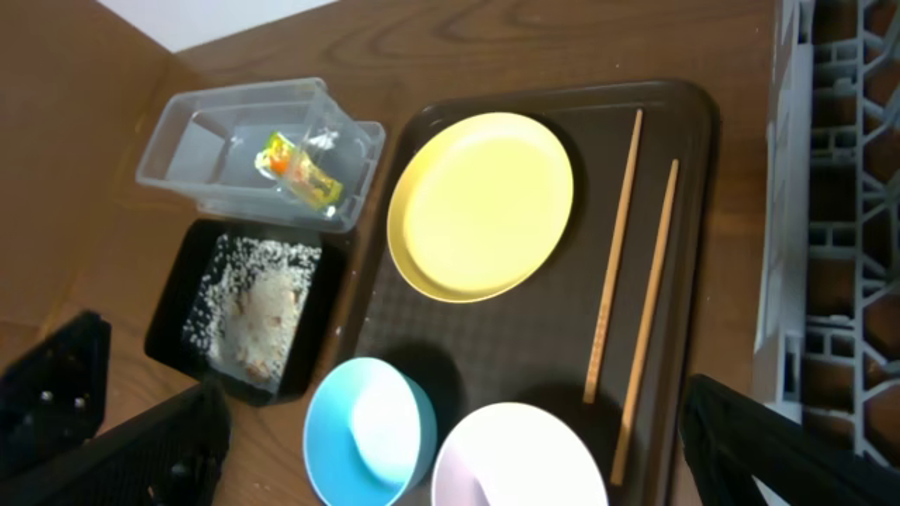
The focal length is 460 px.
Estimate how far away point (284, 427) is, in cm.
46.6
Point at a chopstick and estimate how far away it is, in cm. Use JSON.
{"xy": [620, 458], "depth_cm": 30.3}
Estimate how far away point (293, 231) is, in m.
0.532
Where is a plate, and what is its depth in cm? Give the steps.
Location: (480, 210)
Edge pixels: (407, 280), (553, 134)
Size in the image = sqrt((553 - 407)^2 + (280 - 134)^2) = 206 px
Real size: about 18.5 cm
Depth = focal length * real size / size in the image = 460 * 18.5 / 206 = 41.3 cm
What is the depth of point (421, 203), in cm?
46.1
